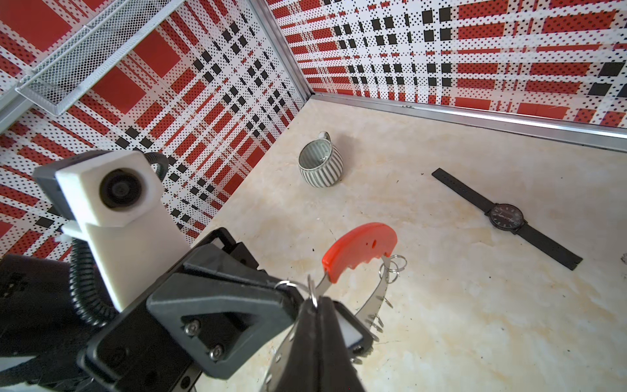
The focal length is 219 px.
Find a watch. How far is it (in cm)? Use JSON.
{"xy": [507, 217], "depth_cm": 33.1}
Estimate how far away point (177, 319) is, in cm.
11.7
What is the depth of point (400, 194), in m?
0.434
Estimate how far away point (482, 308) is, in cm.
29.7
